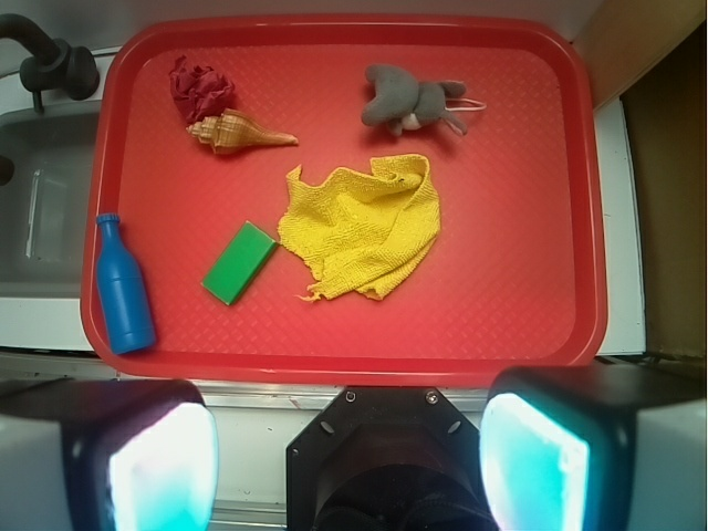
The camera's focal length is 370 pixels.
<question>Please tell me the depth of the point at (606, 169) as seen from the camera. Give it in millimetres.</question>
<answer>298</answer>
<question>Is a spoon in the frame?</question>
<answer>Nope.</answer>
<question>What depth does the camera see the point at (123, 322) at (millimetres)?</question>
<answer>271</answer>
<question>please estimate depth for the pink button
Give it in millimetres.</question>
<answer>Can't see any pink button.</answer>
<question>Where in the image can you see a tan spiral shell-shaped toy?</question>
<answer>(235, 133)</answer>
